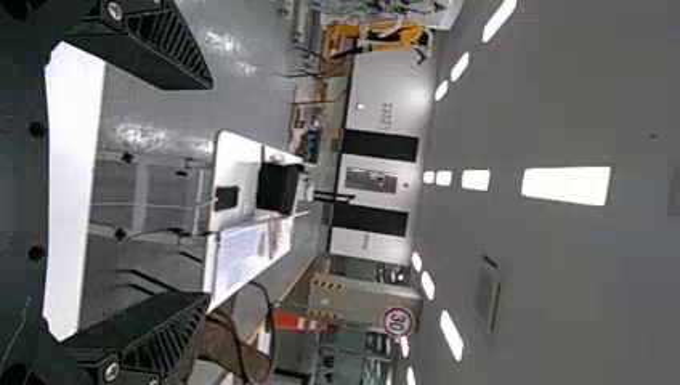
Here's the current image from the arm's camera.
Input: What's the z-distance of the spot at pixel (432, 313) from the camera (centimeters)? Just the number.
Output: 649
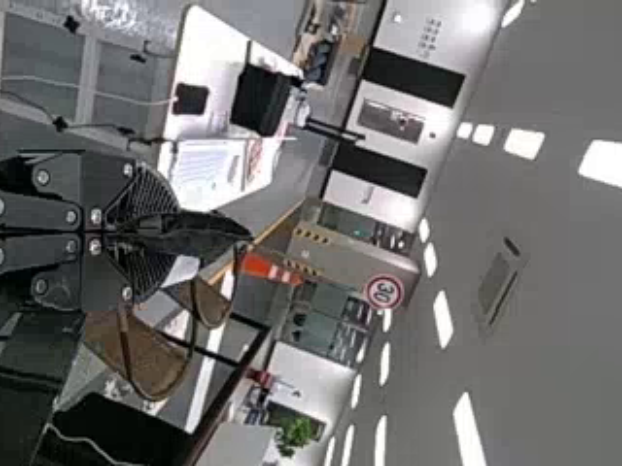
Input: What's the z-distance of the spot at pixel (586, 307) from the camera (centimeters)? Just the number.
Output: 257
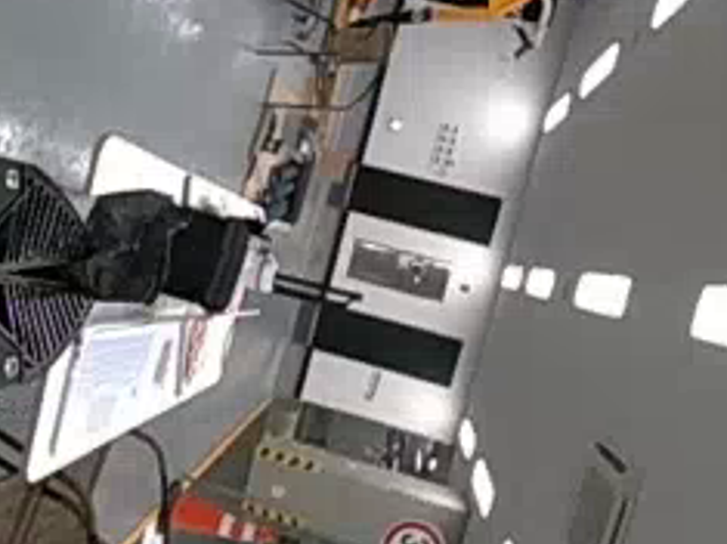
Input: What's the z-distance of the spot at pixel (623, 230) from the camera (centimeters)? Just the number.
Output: 499
